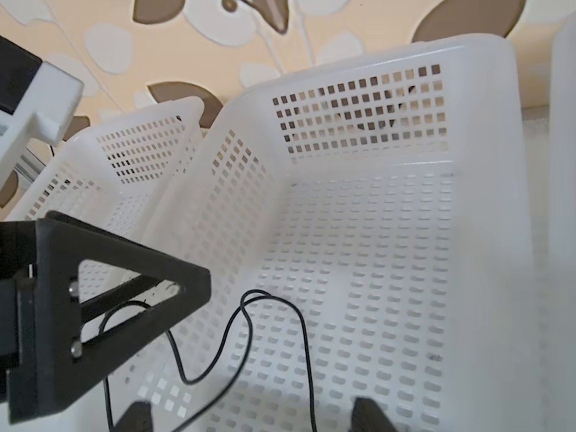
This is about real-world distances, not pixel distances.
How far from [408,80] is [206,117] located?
27.9 centimetres

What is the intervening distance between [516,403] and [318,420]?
0.505ft

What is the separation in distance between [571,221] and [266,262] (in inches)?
9.82

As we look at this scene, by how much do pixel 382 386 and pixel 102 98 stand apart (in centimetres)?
51.1

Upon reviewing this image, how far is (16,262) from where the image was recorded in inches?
5.93

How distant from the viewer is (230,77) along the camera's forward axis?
464mm

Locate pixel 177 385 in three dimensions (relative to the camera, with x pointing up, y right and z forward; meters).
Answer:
(-0.129, -0.092, 0.311)

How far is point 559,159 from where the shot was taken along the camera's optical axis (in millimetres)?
220

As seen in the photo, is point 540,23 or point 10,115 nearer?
point 10,115

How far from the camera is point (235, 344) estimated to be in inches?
13.64

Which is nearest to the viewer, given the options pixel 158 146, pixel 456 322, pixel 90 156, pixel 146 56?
pixel 456 322

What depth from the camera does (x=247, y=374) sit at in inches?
12.87

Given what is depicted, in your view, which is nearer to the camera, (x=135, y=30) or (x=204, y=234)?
(x=204, y=234)

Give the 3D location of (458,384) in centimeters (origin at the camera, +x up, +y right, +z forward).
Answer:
(-10.1, 10.8, 26.4)

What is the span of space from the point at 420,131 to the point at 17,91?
0.322m

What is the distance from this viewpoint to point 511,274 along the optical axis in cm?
19.4

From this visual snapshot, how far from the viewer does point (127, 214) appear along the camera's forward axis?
548mm

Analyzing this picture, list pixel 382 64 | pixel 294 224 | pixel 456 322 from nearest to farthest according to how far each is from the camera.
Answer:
pixel 456 322
pixel 382 64
pixel 294 224

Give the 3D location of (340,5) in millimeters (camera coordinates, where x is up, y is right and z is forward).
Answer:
(192, 49, 375)

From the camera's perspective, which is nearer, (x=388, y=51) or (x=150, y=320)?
(x=150, y=320)

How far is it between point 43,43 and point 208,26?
10.11 inches

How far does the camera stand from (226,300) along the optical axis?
14.34 inches

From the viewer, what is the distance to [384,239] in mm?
353
